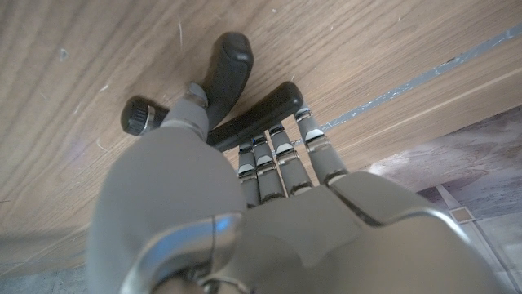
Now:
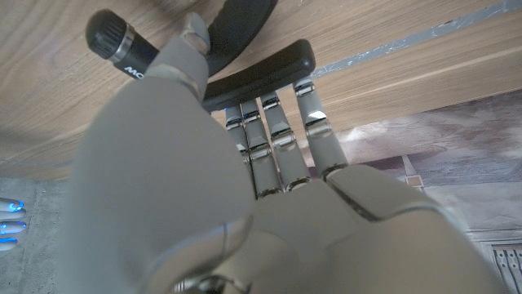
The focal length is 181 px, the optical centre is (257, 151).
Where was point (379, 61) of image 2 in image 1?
[385, 106]
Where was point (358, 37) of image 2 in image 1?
[357, 93]
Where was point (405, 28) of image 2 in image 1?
[405, 75]
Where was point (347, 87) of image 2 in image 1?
[356, 134]
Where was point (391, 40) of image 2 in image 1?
[393, 87]
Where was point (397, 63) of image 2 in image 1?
[404, 103]
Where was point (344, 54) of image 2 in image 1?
[346, 109]
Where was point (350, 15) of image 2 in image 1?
[344, 79]
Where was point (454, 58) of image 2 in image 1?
[465, 86]
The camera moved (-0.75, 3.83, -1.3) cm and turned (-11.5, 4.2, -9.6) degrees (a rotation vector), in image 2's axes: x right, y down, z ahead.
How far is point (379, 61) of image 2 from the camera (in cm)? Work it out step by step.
Match in image 1: (385, 106)
Lens distortion: small, but non-square pixels can throw off triangulation
Depth ≈ 24.1 cm
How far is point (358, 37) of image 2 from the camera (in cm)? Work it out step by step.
Match in image 1: (357, 93)
Lens distortion: small, but non-square pixels can throw off triangulation
Depth ≈ 20.2 cm
